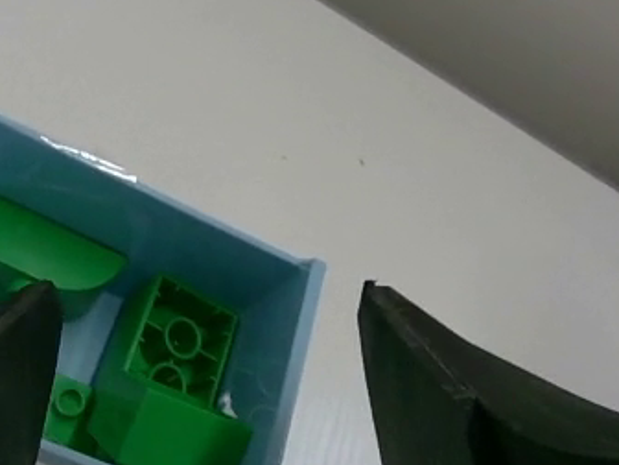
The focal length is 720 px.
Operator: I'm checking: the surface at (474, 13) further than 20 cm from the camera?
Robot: Yes.
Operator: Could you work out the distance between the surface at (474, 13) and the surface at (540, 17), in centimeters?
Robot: 3.6 cm.
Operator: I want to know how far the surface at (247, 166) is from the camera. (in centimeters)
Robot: 30.5 cm.
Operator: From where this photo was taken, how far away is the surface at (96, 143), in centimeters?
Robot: 27.4 cm.
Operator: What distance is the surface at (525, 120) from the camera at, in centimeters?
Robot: 46.8 cm.
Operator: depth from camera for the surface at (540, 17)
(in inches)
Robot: 16.2 in.
